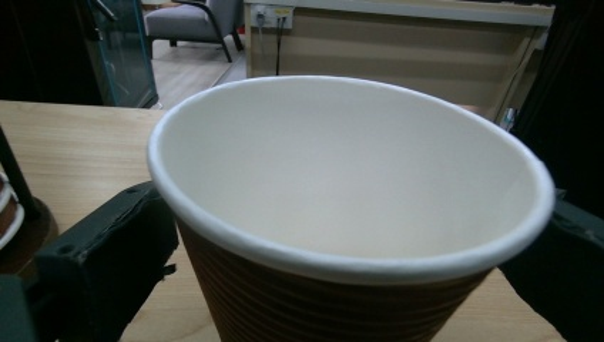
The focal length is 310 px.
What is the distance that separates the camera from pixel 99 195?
0.217 metres

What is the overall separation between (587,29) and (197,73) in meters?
2.457

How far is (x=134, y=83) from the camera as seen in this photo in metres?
1.763

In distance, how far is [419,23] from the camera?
49.46 inches

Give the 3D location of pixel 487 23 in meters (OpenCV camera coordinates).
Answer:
(0.758, -0.597, 1.248)

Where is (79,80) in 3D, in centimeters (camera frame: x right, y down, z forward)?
(-90.7, -36.8, 125.5)

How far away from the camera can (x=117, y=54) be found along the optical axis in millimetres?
1535

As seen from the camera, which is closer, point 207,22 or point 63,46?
point 63,46

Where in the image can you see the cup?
(349, 177)

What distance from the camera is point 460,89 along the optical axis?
140.0 centimetres

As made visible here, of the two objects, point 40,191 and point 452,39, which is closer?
point 40,191

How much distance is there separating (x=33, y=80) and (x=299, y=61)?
103.1 cm

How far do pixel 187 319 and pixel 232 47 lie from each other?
11.794 feet

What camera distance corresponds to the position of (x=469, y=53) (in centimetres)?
131.4

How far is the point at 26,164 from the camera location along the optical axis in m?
0.243

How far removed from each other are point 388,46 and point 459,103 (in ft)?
1.459

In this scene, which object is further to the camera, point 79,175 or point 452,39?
point 452,39

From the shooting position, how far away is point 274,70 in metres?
1.352
